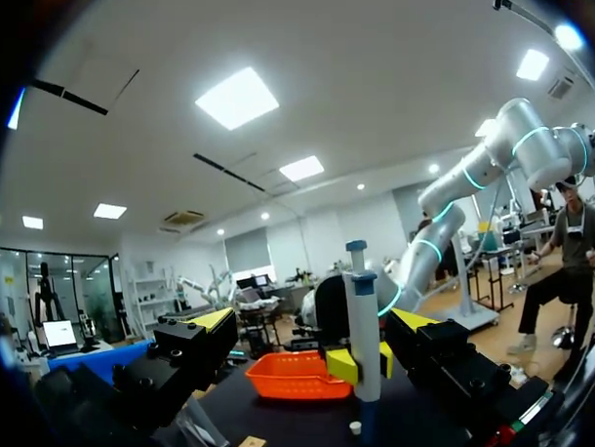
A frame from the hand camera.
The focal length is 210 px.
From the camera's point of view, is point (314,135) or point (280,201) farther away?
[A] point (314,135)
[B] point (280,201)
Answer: B
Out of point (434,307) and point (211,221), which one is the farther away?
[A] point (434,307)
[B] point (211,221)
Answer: B
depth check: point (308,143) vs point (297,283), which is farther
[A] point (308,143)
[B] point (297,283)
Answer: B
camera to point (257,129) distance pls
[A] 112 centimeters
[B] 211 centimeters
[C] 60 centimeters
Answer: B
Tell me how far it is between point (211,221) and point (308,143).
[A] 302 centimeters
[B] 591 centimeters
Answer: A
